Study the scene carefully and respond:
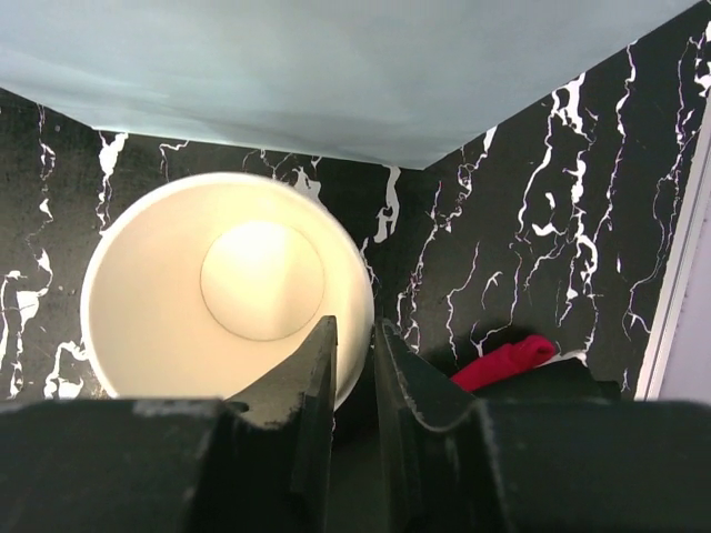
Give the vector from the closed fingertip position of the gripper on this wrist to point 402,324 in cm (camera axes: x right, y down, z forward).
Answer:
(3.1, 1.7, 14.7)

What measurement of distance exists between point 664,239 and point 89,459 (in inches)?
14.42

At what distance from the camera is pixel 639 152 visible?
0.299 m

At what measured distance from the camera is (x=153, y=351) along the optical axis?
0.508ft

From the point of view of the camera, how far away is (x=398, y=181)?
286 mm

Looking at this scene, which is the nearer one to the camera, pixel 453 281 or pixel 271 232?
pixel 271 232

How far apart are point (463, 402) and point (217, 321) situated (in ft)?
0.488

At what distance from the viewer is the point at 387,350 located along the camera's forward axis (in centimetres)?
11.5

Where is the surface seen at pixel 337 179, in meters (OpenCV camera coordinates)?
(-0.015, -0.060, 0.283)

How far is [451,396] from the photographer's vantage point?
0.271 feet

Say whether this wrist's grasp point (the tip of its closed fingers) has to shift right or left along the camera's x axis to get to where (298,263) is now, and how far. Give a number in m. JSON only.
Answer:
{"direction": "left", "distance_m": 0.027}

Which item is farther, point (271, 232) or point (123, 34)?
point (271, 232)

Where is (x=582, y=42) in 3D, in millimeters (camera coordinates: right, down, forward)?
(44, -45, 85)

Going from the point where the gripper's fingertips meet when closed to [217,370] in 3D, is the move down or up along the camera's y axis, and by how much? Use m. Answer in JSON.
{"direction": "down", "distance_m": 0.021}

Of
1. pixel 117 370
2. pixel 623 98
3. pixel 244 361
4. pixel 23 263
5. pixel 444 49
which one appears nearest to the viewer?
pixel 444 49

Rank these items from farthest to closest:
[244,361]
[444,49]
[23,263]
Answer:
[23,263]
[244,361]
[444,49]

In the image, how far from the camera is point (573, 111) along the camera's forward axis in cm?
29.1

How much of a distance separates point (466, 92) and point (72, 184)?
25.7cm

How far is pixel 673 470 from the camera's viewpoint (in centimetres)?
3.1

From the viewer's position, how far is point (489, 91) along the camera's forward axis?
0.116 meters

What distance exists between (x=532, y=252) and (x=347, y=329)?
0.625 ft

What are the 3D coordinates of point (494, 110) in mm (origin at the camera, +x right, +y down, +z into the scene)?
(42, -50, 135)

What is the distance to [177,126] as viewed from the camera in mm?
226

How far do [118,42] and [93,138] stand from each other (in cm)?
19.8

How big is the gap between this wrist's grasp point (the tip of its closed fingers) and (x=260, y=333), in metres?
0.073

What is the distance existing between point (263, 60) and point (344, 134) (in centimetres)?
8.8

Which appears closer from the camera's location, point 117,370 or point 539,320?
point 117,370
